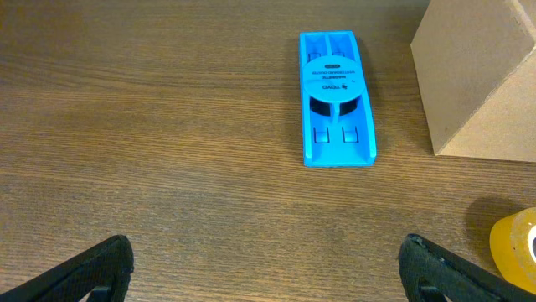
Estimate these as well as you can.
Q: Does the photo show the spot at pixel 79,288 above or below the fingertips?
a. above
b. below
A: b
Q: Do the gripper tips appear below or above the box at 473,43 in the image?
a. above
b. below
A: b
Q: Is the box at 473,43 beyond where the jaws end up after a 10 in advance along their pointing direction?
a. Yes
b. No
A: b
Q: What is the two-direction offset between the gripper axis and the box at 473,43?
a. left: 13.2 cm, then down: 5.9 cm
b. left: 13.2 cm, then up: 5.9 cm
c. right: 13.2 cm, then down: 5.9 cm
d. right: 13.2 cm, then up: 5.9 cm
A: d
